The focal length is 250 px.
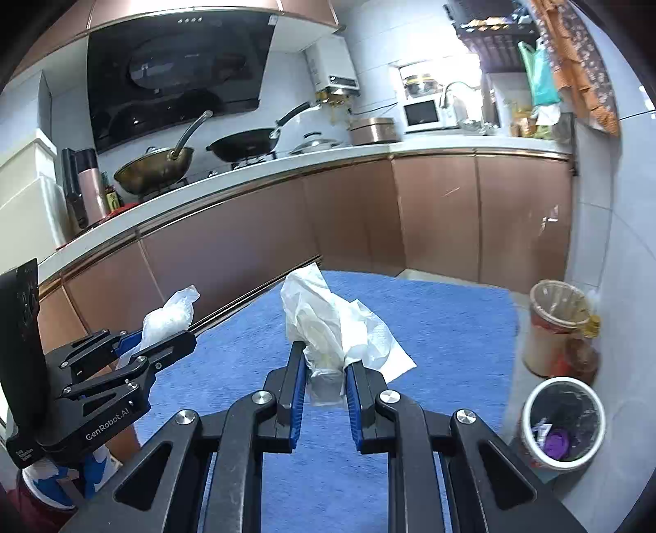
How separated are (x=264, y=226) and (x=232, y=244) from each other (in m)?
0.124

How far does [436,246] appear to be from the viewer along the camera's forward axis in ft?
4.036

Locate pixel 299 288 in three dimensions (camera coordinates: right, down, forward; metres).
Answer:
(-0.013, 0.002, 0.137)

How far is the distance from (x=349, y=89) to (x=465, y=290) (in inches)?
67.55

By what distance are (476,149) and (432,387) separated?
3.395 feet

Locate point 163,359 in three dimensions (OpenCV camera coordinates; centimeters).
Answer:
(-10.8, 5.0, 14.1)

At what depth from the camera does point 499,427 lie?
0.699 ft

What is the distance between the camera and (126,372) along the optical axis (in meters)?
0.108

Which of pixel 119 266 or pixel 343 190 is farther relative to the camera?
pixel 343 190

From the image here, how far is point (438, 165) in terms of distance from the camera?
39.59 inches

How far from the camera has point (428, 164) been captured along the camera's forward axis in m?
1.042

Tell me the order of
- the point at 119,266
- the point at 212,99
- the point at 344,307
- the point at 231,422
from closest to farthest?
the point at 231,422, the point at 344,307, the point at 119,266, the point at 212,99

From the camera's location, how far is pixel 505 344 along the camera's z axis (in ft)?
1.046

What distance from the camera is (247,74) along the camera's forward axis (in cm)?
91.4

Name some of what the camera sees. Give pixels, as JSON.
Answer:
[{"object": "taller lined bin", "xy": [554, 324]}, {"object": "black liner", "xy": [564, 422]}, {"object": "clear bag", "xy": [168, 318]}, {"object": "bottle", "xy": [582, 353]}]

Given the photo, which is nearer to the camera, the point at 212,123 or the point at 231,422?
the point at 231,422

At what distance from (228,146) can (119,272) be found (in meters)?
0.669

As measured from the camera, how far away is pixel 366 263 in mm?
1184
